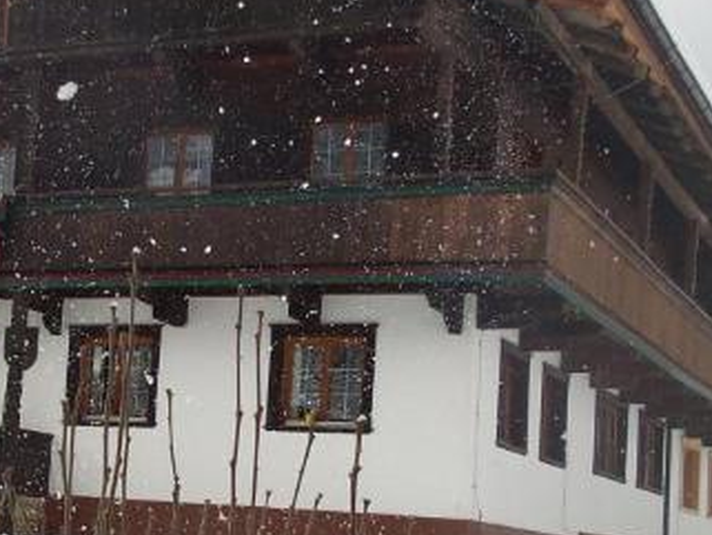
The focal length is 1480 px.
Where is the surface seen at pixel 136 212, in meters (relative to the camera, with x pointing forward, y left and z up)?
(14.62, 2.15, 0.56)

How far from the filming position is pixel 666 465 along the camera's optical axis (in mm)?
23974

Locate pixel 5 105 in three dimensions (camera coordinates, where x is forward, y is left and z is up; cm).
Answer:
(1686, 401, 190)

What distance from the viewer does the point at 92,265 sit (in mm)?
14639

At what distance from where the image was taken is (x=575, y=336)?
1613cm

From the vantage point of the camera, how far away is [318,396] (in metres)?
15.2

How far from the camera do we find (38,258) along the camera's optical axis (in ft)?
48.8

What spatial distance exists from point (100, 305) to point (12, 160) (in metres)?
2.36

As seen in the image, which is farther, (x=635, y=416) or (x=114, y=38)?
(x=635, y=416)

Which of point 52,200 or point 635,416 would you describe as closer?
point 52,200

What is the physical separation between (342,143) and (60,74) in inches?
127

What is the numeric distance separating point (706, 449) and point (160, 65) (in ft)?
50.9

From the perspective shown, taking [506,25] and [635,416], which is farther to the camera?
[635,416]

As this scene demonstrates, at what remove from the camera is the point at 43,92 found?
16.2m

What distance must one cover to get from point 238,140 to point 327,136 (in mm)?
965

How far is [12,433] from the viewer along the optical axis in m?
15.0

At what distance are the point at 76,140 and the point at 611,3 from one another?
6.06m

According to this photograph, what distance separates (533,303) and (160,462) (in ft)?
13.0

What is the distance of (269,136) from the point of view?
52.3ft

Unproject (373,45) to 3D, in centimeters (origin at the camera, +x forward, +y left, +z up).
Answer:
(1550, -14, 223)

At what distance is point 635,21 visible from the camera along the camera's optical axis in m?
14.5
